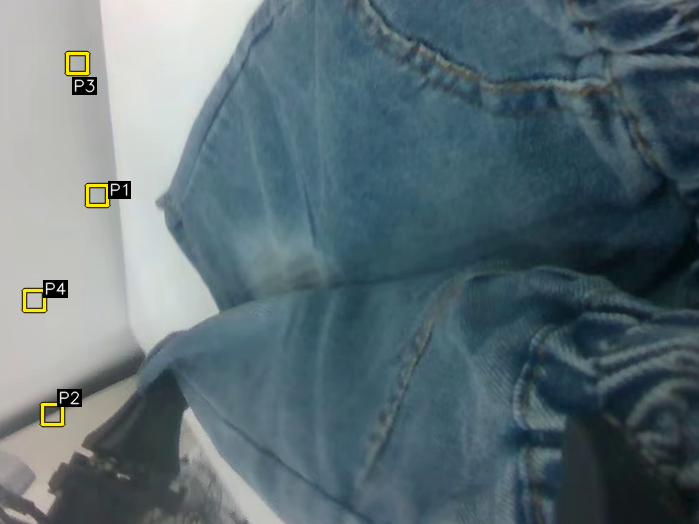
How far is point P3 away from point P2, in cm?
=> Around 72.7 centimetres.
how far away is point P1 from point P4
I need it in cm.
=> About 18.1 centimetres, straight-line.
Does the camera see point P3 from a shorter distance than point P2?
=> yes
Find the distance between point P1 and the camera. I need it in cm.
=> 77.0 centimetres from the camera.
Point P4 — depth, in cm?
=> 86.4 centimetres.
